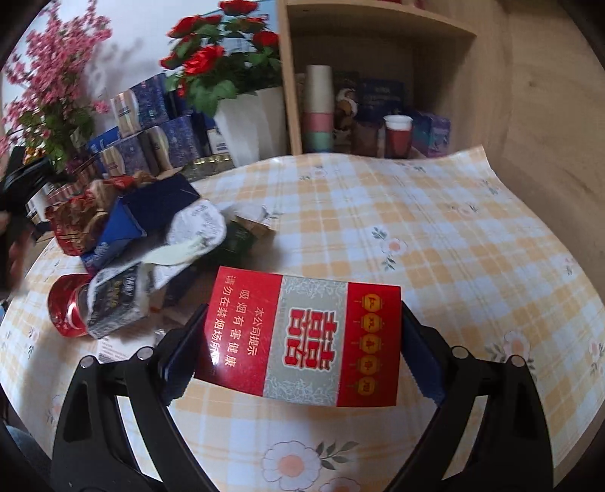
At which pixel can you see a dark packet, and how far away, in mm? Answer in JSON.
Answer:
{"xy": [114, 307], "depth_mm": 128}

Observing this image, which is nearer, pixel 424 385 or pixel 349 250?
pixel 424 385

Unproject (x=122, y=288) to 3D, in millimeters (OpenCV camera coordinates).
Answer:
(-140, 35, 138)

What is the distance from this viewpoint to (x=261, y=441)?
11.4 centimetres

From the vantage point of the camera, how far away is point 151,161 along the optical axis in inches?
24.14

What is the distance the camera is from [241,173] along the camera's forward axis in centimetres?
45.4

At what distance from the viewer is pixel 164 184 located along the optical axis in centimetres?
21.3

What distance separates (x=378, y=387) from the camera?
7.9 cm

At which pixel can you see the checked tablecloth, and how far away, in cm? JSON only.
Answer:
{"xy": [435, 235], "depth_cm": 26.1}

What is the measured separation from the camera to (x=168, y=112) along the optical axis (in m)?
0.545

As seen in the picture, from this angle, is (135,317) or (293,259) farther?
(293,259)

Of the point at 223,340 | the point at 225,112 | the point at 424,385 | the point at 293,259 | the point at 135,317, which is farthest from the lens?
the point at 225,112

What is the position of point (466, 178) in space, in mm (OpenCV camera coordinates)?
(344, -135, 390)

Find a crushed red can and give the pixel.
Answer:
(66, 310)

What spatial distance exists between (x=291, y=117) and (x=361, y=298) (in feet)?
1.331

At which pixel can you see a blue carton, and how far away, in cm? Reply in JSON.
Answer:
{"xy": [125, 227], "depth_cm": 15.9}

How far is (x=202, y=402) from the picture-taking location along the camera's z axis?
5.35 inches

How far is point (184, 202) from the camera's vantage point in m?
0.232

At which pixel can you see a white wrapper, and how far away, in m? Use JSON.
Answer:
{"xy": [193, 231], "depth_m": 0.182}

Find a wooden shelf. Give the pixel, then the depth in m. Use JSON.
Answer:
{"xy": [378, 49], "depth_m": 0.527}

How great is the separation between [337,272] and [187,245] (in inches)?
5.67

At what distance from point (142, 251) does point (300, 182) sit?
0.929 feet

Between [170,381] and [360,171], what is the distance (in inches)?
16.38
